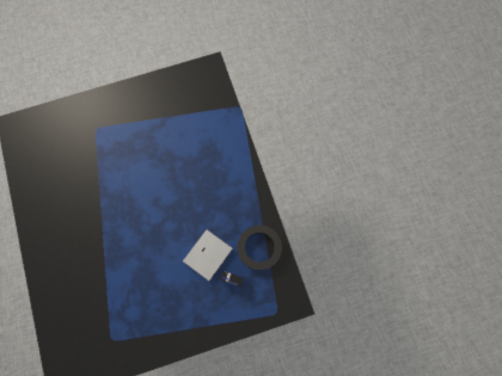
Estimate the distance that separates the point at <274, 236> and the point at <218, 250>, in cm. 15
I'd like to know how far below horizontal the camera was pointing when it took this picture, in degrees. 75
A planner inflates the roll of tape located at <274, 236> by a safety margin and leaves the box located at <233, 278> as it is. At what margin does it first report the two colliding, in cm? 3
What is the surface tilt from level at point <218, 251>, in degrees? 0
